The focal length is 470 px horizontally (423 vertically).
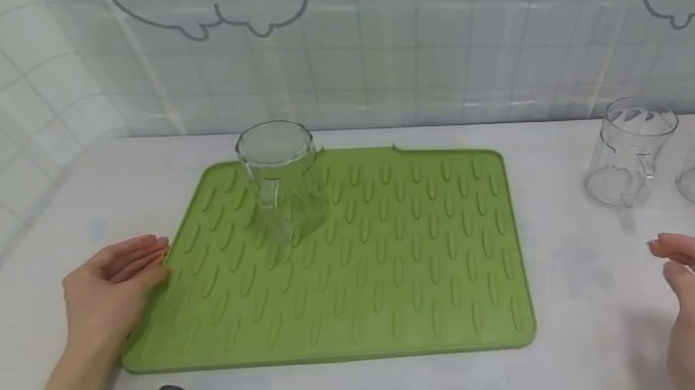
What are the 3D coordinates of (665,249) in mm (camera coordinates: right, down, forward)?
(262, 52, 350)

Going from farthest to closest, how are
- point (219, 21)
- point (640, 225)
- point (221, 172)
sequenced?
point (221, 172) > point (219, 21) > point (640, 225)

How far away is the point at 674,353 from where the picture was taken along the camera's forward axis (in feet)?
1.017

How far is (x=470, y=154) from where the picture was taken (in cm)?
63.5

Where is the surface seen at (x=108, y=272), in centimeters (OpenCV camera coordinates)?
(-23.2, 8.5, 55.4)

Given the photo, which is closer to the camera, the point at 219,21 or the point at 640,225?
the point at 640,225

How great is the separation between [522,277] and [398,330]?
0.474 feet

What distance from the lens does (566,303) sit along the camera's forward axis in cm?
45.6

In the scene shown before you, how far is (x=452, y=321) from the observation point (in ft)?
1.548

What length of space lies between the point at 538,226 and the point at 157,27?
0.520 metres

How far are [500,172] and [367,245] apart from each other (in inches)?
8.03

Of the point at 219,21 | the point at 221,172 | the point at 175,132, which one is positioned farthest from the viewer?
the point at 175,132

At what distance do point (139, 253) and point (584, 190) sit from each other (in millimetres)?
516

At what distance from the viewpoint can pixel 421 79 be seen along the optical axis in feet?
2.107

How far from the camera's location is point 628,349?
40.8cm

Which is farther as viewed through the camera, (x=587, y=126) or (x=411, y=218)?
(x=587, y=126)

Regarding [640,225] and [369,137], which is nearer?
[640,225]

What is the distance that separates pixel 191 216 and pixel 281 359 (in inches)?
9.53

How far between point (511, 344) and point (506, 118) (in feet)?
1.272

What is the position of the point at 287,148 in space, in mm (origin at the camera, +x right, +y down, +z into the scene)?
(-68, -60, 584)

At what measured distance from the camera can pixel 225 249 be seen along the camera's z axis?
23.37 inches

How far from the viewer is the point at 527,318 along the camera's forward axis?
0.456 m

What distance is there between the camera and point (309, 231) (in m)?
0.591
